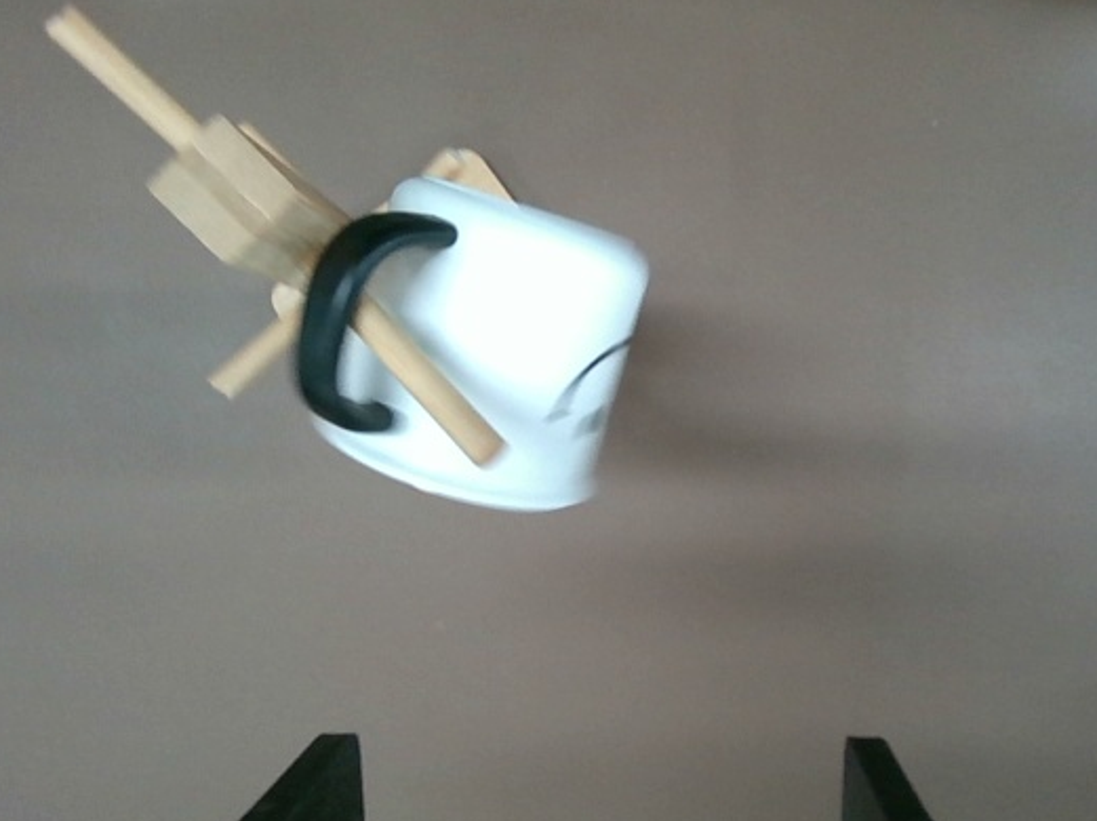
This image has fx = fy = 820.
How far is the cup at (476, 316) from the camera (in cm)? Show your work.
Actual size: about 9.3 cm
Edges: (425, 491), (511, 202)
Apparent size = sqrt((511 - 425)^2 + (491 - 202)^2) = 302 px
Distance = focal length * actual size / apparent size = 820 * 9.3 / 302 = 25.3 cm
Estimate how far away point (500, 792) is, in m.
0.56
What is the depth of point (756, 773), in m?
0.57
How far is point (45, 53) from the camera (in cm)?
49.4
